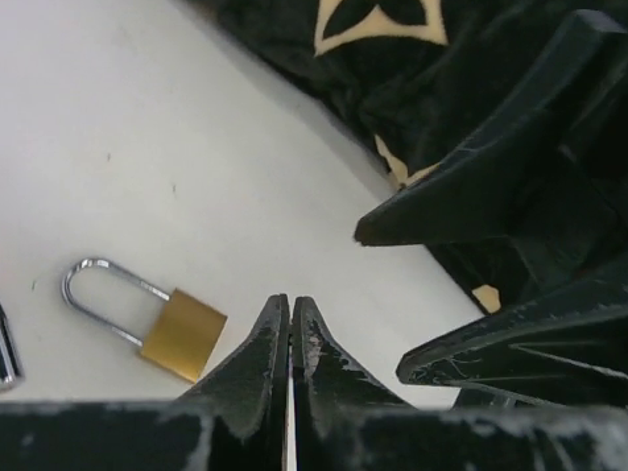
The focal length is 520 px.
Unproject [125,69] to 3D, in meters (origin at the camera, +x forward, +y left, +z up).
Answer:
(0.468, 0.173, 0.153)

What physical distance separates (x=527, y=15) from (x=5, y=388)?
1.574ft

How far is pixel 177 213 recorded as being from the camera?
1.376 feet

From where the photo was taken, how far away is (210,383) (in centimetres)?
8.8

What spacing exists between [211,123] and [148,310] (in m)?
0.20

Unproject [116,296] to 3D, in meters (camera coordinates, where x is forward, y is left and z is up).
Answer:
(0.360, 0.140, -0.043)

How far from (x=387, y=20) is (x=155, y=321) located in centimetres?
32.7

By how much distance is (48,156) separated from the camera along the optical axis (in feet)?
1.27

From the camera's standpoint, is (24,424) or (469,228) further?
(469,228)

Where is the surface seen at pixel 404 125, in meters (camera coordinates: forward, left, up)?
(0.510, -0.088, 0.108)

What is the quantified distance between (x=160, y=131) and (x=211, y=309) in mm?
177

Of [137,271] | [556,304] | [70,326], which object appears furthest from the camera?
[137,271]

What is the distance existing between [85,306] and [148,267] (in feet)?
0.18

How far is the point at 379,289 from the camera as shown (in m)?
0.49

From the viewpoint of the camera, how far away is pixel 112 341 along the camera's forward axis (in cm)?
34.4

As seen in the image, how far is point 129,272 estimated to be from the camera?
372 mm

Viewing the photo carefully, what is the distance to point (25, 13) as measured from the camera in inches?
17.43

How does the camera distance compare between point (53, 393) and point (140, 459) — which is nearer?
point (140, 459)

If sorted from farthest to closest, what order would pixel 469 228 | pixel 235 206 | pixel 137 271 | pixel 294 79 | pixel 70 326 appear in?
pixel 294 79 > pixel 235 206 > pixel 137 271 > pixel 70 326 > pixel 469 228

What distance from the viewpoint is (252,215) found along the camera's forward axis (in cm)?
45.7

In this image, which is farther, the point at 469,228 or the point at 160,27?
the point at 160,27

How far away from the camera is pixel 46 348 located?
320 mm

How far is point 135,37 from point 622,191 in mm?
455
